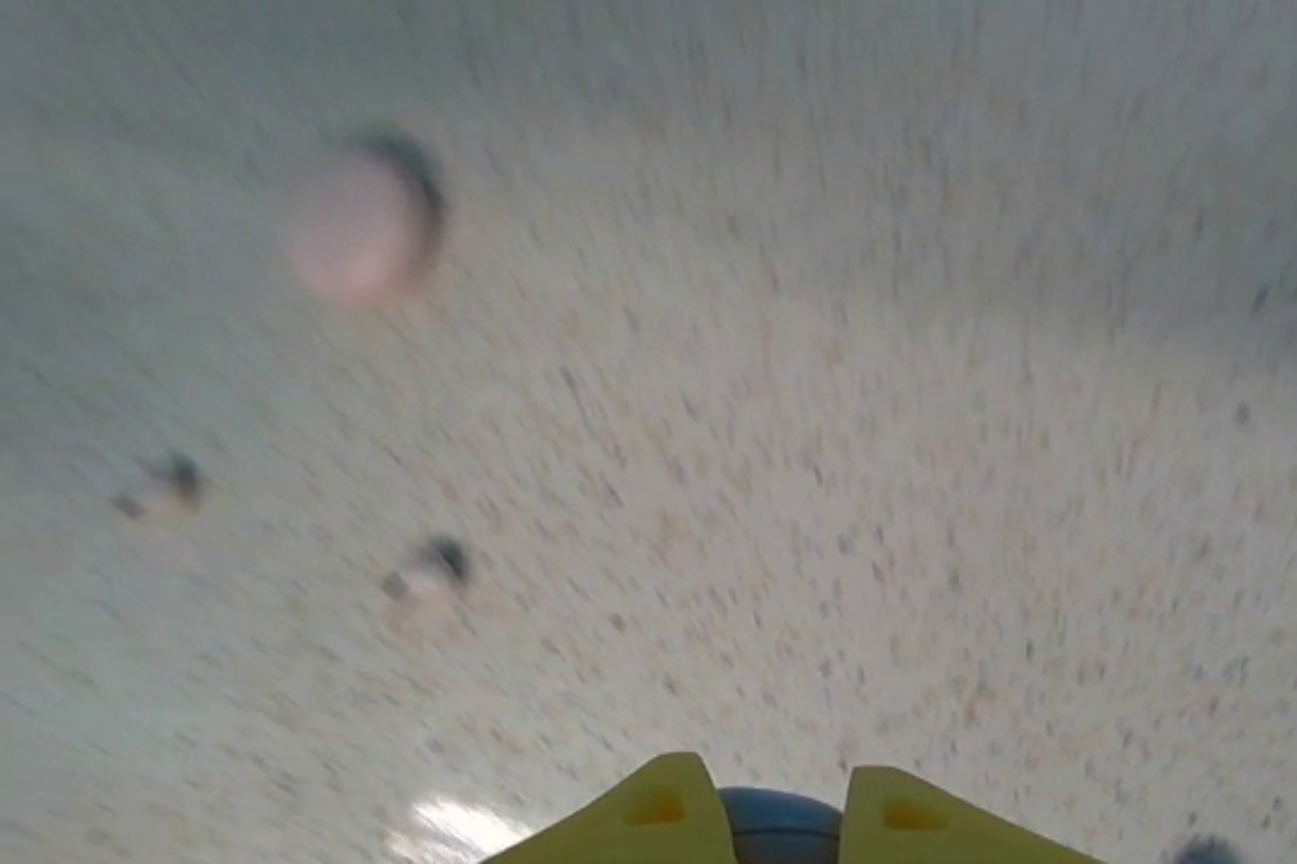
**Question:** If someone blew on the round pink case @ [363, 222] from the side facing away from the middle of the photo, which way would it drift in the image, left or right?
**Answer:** right

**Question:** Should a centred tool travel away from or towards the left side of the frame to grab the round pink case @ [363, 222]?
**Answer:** towards

